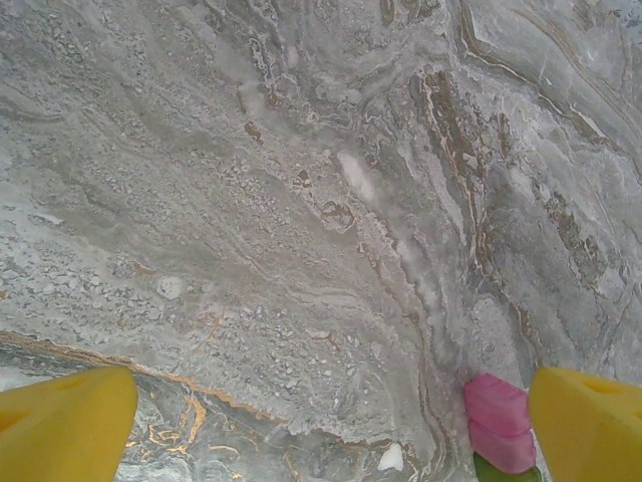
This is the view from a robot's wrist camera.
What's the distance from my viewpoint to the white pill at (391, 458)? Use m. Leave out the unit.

0.250

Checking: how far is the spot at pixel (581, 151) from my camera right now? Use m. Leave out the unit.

0.345

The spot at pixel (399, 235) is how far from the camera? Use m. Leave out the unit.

0.242

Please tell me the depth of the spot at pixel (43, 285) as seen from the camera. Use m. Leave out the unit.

0.151

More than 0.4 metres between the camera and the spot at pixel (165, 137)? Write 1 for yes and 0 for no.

0

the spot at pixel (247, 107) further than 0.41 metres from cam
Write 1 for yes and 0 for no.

0

